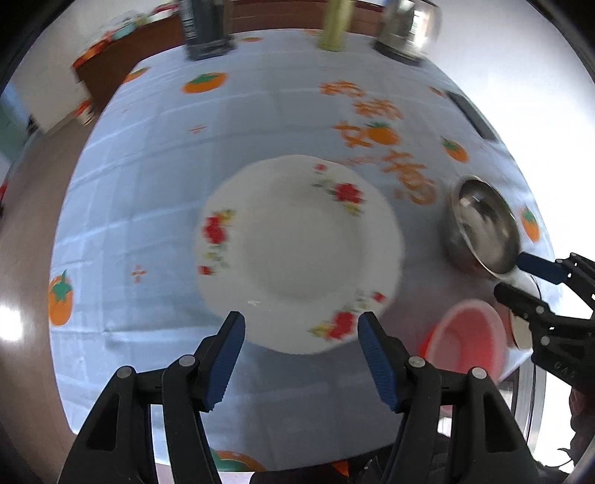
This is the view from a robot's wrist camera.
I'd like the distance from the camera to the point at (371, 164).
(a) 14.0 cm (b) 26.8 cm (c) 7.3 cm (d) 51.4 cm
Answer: (b)
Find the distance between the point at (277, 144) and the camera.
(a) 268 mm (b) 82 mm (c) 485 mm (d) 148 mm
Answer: (a)
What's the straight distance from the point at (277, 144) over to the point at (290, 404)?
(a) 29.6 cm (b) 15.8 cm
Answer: (a)
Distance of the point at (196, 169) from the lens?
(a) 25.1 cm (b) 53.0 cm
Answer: (a)
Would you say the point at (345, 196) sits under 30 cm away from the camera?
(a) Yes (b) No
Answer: (a)
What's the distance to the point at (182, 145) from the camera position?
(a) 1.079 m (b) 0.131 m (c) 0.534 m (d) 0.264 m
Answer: (d)
